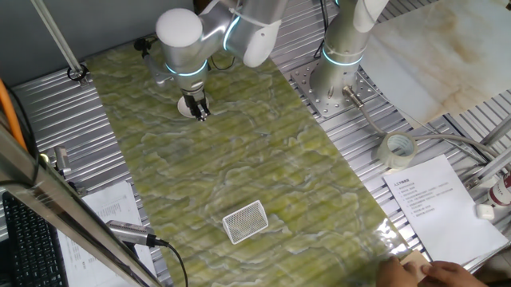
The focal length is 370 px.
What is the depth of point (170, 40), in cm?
74.8
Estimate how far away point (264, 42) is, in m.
0.796
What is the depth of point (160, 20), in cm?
73.1
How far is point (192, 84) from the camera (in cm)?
91.8
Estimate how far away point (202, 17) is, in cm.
76.9
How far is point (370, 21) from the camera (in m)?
0.975
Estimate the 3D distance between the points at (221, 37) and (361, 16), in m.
0.377
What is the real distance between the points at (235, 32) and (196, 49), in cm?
9.4
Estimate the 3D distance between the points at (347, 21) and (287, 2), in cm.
29.3
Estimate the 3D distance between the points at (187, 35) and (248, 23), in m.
0.133
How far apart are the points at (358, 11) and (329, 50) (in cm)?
18.6
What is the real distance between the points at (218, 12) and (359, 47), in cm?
46.2
